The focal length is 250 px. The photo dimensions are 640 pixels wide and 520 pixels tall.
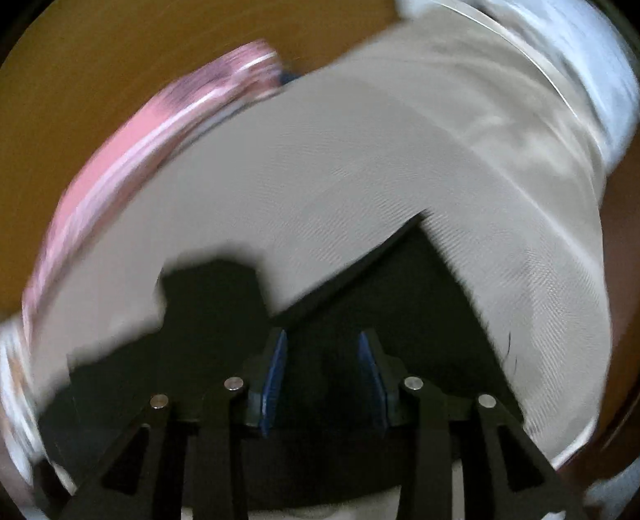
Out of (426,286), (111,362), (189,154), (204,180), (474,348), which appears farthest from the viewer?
(189,154)

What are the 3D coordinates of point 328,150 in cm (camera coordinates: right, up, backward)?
(0.9, 12.3, -26.8)

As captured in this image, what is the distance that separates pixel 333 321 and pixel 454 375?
0.298 feet

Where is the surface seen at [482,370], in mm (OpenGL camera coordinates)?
(109, -73, -133)

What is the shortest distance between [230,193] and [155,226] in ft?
0.453

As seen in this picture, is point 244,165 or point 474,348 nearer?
point 474,348

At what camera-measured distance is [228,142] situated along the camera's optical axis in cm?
34.0

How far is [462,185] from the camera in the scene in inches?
7.97

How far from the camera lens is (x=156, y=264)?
275 mm

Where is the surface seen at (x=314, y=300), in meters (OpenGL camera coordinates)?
(-0.004, -0.029, -0.184)

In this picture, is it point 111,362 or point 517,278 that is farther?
point 111,362

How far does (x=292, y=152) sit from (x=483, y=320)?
0.261 metres

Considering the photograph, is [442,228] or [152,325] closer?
[442,228]

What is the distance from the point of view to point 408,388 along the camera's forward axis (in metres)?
0.071

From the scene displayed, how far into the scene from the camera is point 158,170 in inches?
15.07

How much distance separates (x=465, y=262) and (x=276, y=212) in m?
0.177

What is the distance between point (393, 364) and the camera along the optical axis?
0.087 m

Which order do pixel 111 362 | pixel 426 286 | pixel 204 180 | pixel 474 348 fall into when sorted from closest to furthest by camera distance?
1. pixel 474 348
2. pixel 426 286
3. pixel 111 362
4. pixel 204 180

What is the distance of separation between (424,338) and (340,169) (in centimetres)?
18.0

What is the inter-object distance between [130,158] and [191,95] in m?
0.153

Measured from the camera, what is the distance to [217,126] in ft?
1.241

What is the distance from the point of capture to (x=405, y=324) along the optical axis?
6.28 inches

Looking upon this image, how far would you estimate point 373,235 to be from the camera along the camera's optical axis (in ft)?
0.678
